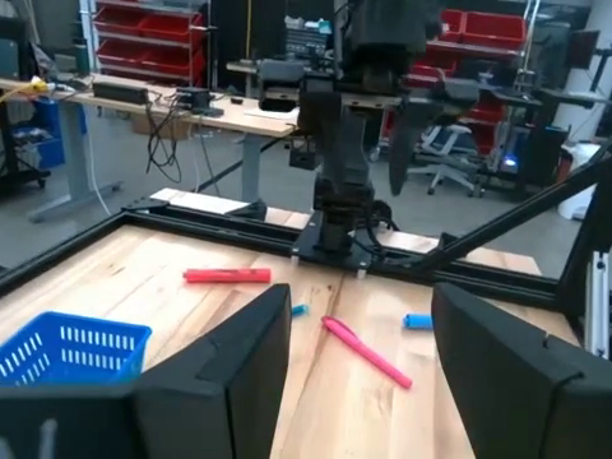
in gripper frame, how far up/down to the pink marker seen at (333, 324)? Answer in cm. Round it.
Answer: 23 cm down
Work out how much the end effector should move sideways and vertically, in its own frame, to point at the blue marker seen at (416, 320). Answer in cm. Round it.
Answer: 10 cm right and 23 cm down
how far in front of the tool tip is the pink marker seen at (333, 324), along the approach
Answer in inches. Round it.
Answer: 14 in
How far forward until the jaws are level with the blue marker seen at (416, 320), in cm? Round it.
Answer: 37 cm
